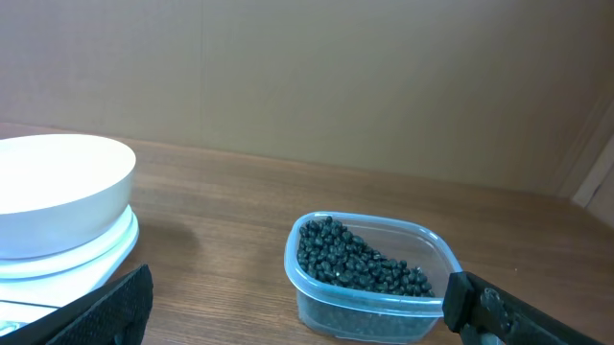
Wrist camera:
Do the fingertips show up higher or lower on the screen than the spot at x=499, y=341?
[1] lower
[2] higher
2
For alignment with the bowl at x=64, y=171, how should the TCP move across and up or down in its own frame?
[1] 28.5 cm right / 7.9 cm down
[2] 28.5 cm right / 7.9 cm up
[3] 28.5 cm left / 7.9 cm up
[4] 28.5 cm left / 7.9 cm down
4
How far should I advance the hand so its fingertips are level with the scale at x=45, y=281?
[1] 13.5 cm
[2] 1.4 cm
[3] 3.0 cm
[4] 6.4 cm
1
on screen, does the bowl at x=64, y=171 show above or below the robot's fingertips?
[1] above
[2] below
1
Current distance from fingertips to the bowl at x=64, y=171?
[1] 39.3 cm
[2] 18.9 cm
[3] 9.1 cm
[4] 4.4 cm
1
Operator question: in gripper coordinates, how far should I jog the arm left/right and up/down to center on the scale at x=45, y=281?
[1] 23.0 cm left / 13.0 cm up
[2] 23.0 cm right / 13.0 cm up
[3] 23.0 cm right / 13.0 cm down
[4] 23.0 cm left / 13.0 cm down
4
